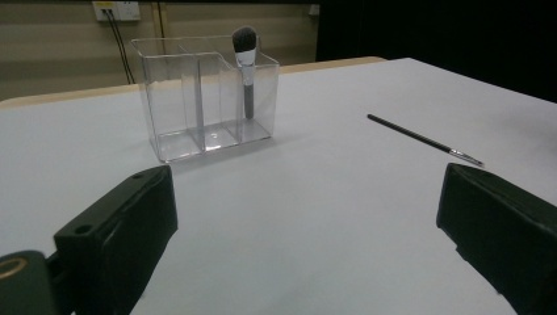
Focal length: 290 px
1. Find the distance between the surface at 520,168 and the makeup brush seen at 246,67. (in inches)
12.6 in
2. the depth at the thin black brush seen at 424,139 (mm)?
351 mm
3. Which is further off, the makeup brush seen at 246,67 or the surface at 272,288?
The makeup brush seen at 246,67
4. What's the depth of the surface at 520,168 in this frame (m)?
0.317 m
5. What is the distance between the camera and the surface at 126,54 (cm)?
130.7 cm
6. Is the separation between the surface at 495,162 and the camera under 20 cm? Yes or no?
No
